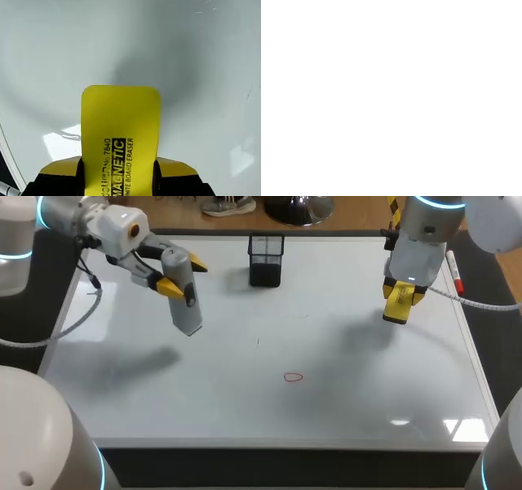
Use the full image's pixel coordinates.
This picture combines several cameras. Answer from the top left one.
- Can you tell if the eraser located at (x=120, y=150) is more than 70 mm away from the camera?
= Yes
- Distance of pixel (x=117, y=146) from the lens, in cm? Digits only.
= 9.5
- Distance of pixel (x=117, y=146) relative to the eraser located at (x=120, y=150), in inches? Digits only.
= 0.1
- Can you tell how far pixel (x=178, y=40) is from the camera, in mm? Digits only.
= 185
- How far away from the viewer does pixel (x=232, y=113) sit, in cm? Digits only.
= 19.9
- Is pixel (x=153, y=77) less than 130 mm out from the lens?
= No
